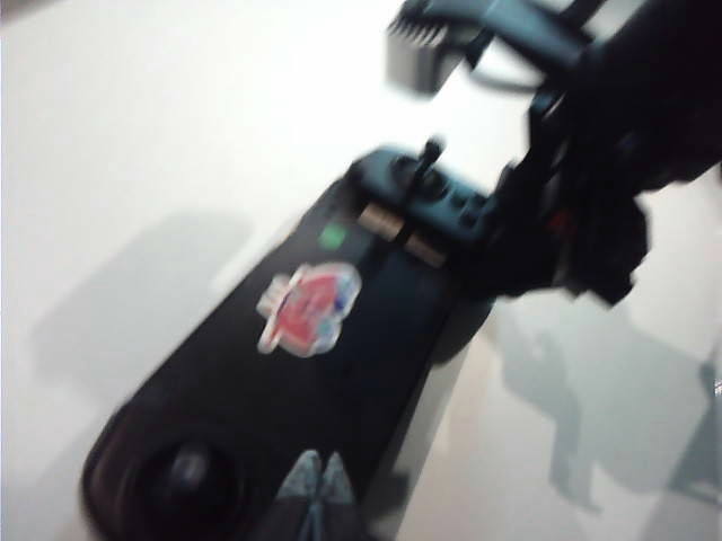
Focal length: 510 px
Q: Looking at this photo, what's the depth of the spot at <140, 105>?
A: 26.2 cm
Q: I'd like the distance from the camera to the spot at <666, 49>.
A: 16.3 cm
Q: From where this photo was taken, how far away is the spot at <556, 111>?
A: 19.1 cm
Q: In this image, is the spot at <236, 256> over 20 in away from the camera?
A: No
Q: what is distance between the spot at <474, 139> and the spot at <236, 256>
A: 20.0 cm
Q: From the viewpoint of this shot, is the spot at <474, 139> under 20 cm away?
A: No
